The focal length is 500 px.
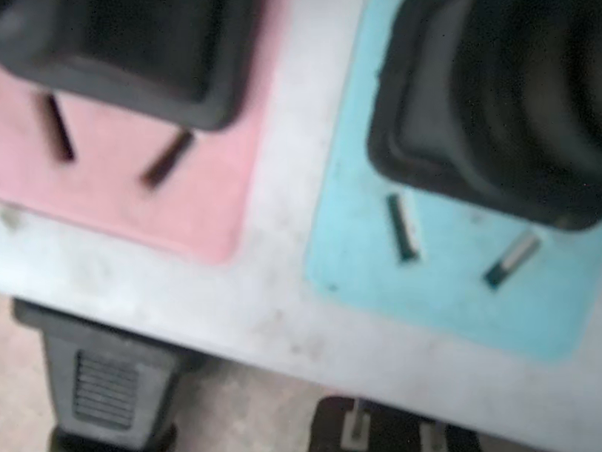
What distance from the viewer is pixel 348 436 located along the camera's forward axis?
78 mm

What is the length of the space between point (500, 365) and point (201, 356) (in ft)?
0.140

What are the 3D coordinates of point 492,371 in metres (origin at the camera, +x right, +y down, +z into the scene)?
(0.026, 0.018, 0.064)

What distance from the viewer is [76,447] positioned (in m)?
0.079

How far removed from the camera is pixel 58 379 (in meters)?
0.077

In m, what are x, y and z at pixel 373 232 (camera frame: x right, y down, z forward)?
(0.010, 0.001, 0.064)

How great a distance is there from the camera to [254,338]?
0.069 meters

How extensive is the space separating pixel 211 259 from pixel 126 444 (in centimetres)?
3.3

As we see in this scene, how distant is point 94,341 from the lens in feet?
0.241

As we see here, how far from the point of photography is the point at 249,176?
66mm

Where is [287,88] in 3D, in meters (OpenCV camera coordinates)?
(-0.001, -0.016, 0.065)

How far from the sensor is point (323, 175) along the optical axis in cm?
6.4

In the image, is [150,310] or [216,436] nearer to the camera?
[150,310]

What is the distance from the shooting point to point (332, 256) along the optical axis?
0.214ft

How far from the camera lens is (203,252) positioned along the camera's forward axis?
0.224 ft

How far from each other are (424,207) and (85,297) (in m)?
0.047

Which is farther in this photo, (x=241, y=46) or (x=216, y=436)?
(x=216, y=436)

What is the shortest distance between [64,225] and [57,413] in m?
0.028

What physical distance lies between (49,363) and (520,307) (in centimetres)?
6.7

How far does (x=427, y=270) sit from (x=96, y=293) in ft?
0.147
